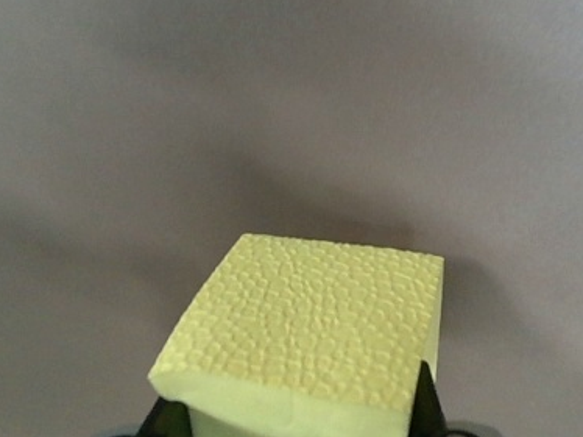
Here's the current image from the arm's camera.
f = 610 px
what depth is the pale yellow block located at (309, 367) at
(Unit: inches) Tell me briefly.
5.1 inches.

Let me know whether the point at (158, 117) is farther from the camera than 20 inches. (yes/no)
No

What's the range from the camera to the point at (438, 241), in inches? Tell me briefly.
Somewhere near 7.2 inches.

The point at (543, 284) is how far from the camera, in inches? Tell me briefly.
The depth is 7.0 inches.

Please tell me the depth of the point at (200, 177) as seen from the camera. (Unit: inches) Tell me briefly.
Close to 7.9 inches.

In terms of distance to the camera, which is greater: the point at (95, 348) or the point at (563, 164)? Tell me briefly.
The point at (95, 348), it's more distant.

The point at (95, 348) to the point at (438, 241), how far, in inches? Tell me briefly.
Around 5.6 inches, point to point.

